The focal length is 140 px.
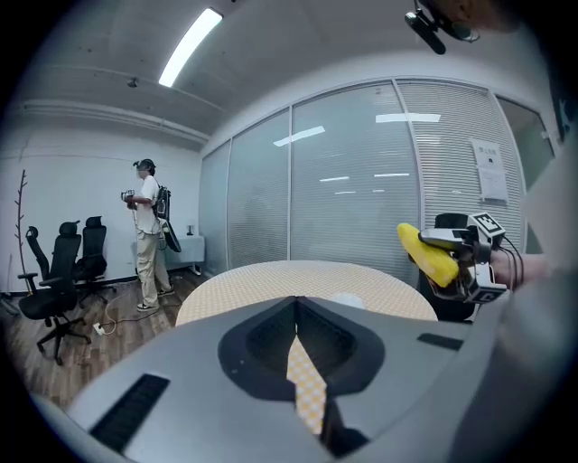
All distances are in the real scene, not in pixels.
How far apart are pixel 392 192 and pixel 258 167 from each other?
1348 mm

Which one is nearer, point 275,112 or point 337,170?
point 337,170

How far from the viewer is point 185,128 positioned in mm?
1729

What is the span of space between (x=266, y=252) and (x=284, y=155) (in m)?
1.03

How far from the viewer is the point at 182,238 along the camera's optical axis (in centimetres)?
201.6

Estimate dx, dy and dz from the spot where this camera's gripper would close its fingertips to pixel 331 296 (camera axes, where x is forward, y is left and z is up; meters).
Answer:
(0.377, -0.151, -0.201)

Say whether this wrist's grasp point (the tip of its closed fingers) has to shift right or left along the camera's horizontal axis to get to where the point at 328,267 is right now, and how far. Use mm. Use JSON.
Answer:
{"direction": "right", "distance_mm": 234}

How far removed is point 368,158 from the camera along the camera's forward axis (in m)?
0.89

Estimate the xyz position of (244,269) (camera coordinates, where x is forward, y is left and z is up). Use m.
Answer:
(0.802, 0.287, -0.244)

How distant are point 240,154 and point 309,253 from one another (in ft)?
5.16

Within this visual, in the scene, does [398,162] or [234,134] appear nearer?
[398,162]

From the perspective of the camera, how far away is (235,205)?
67.84 inches

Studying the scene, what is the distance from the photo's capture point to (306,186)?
1.18 meters

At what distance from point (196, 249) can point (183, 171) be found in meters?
1.57

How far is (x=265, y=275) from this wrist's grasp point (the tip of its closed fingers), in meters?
0.66

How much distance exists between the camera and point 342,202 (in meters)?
1.02

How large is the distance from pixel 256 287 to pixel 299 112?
1.63 metres

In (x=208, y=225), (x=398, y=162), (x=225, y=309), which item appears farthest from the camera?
(x=208, y=225)

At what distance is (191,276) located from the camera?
2181 mm

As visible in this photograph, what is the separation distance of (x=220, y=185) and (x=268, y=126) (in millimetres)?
1118

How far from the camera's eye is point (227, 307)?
1.346ft

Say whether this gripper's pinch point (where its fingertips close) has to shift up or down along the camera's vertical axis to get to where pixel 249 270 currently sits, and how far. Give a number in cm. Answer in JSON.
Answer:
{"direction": "down", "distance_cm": 19.1}

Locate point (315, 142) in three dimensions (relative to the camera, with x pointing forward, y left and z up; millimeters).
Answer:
(1110, -226, 803)

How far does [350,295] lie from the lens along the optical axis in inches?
18.66

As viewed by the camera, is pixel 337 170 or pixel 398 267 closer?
pixel 398 267

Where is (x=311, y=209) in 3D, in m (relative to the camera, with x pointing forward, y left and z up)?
(1.166, -0.176, 0.184)

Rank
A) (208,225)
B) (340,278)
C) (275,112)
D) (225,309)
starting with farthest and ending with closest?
(208,225) > (275,112) > (340,278) > (225,309)
